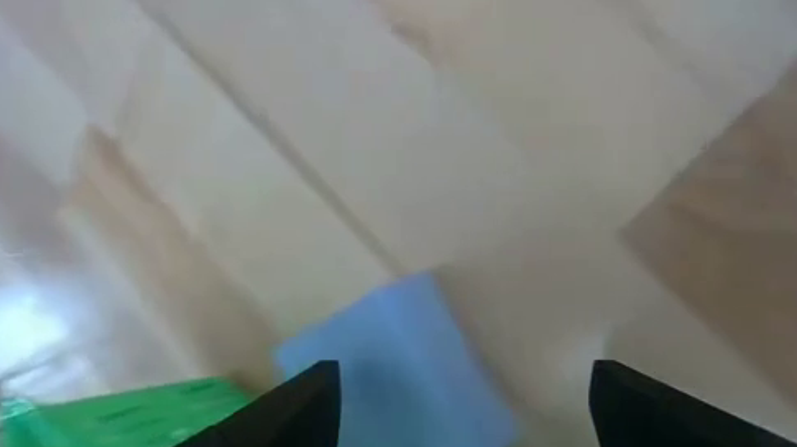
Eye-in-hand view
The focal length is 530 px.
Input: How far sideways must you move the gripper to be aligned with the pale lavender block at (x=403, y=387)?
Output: 0.014m left
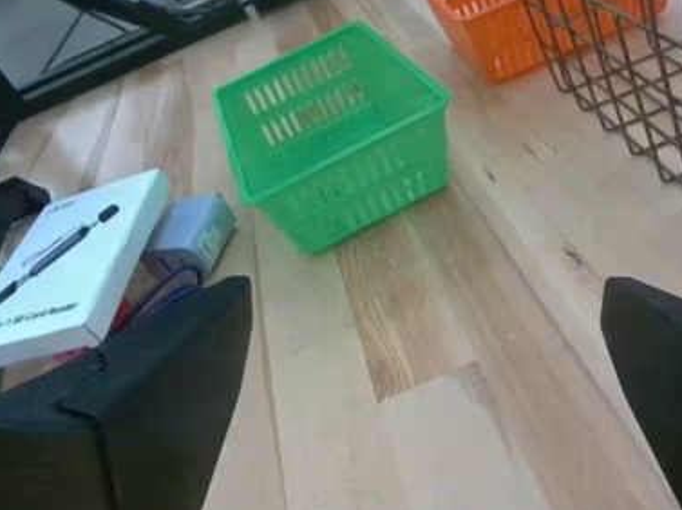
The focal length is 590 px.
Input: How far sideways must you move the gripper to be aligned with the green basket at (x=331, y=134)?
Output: 0.040m left
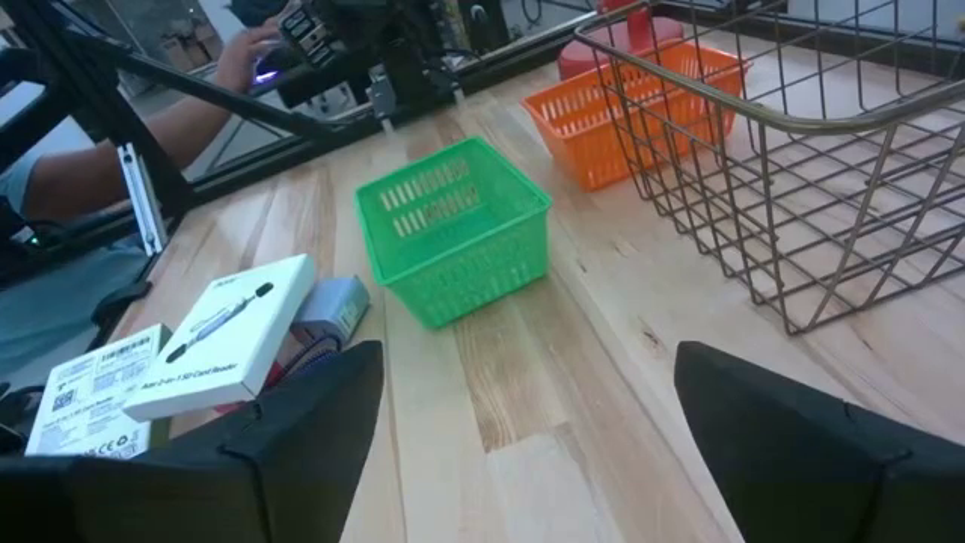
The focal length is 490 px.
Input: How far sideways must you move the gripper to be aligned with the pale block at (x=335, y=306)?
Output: 0.112m left
